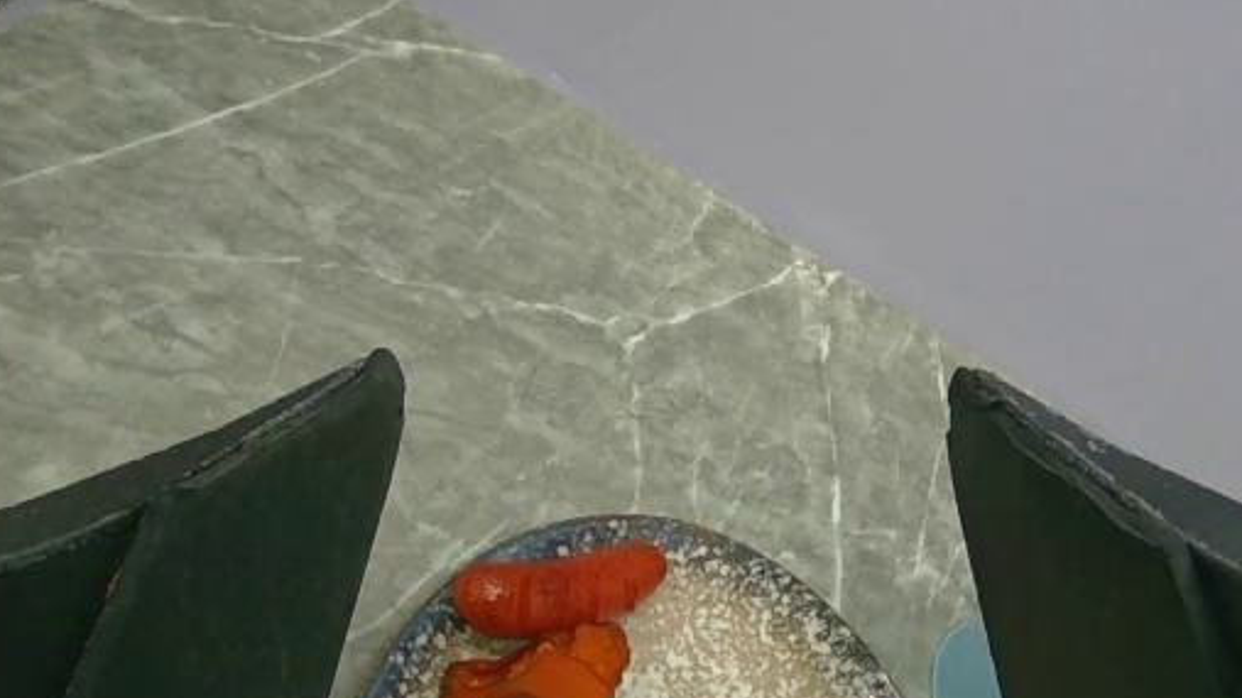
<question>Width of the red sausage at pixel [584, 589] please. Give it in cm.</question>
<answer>2.7</answer>
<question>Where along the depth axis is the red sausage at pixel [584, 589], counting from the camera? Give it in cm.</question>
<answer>37.3</answer>
